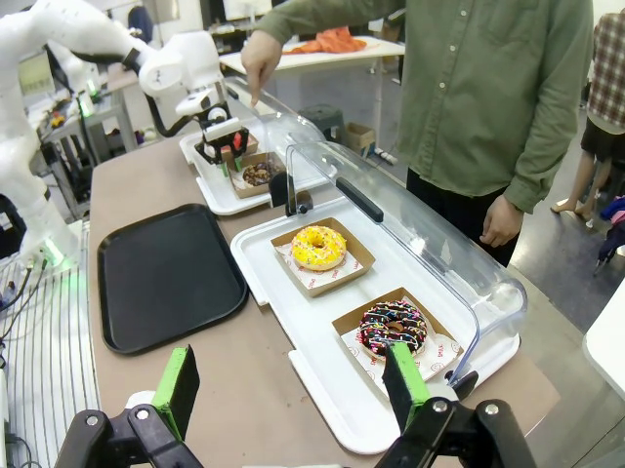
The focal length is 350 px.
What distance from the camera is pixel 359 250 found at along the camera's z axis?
0.60 metres

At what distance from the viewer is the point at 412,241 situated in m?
0.38

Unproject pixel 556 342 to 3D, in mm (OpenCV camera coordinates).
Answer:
(1026, 430, 1203)

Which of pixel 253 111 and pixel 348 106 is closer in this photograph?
pixel 253 111

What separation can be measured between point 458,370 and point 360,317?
0.18 meters

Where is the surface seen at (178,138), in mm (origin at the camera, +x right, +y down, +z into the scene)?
(-448, -339, 1084)

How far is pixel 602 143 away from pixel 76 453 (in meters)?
2.17

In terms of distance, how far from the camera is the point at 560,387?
105.1 cm

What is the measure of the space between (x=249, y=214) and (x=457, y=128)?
18.06 inches

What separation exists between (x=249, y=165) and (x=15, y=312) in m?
0.77

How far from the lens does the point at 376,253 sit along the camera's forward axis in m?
0.63

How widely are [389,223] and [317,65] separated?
1.53 meters

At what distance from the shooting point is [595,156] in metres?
1.49

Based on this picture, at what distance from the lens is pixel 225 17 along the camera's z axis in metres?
3.01

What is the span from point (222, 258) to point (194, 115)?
323 millimetres

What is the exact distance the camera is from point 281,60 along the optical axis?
5.510ft

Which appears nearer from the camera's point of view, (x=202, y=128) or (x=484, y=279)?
(x=484, y=279)

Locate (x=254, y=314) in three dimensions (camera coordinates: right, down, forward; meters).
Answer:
(-0.093, 0.116, 0.545)

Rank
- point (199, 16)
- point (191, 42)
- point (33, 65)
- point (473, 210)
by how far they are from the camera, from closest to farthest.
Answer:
point (191, 42), point (473, 210), point (33, 65), point (199, 16)

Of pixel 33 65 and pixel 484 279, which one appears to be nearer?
pixel 484 279

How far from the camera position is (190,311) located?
552mm

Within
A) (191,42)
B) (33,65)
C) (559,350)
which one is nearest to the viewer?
(191,42)

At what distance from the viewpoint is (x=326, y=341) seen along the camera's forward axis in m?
0.49
